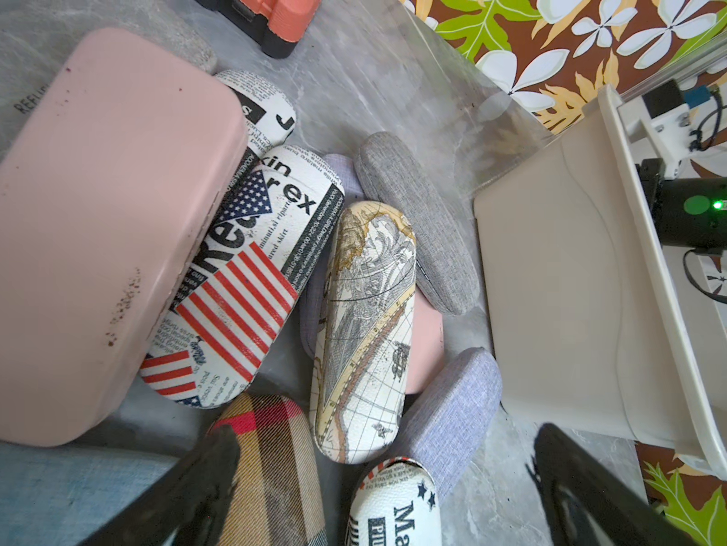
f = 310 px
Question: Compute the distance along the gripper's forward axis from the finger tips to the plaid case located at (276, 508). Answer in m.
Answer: 0.027m.

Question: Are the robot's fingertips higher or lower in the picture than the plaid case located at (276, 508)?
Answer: Higher.

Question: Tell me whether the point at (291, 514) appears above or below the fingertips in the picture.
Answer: Below.

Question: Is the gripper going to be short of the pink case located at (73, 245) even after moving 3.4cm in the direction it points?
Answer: Yes.

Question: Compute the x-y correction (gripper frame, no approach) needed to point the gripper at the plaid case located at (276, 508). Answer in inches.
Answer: 2.2in to the left / 3.5in down.

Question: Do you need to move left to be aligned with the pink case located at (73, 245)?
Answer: Yes.

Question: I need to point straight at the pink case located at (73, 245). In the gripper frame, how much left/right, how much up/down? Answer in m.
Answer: 0.126m to the left / 0.041m up.

